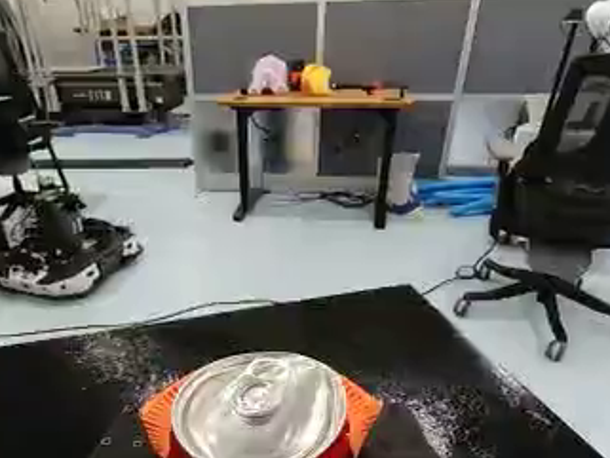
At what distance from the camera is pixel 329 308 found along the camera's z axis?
48.4 centimetres

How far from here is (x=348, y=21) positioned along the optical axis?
9.737 ft

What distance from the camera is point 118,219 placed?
289.4 centimetres

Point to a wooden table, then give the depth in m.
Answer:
(314, 101), 2.555 m

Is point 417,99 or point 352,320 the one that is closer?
point 352,320

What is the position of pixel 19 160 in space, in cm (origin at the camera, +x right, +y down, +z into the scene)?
(-169.3, -40.6, 266.2)

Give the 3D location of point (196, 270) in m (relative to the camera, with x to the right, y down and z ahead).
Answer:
(-0.547, 0.215, 2.266)

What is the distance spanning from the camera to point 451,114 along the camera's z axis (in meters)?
3.155

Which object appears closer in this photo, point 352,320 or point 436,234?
point 352,320

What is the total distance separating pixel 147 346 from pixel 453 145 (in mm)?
3101

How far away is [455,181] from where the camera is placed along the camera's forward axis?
3.215 m

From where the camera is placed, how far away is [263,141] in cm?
322.9

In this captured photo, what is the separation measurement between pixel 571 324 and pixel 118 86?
16.216 ft

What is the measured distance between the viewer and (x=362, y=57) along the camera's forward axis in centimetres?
303.8

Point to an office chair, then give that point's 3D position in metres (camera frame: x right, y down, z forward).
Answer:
[599, 154], at (0.936, -0.220, 1.619)

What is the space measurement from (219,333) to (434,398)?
203mm

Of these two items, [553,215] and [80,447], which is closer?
[80,447]

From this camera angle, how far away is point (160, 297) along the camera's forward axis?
6.611 feet

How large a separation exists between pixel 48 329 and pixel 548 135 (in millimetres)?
2007
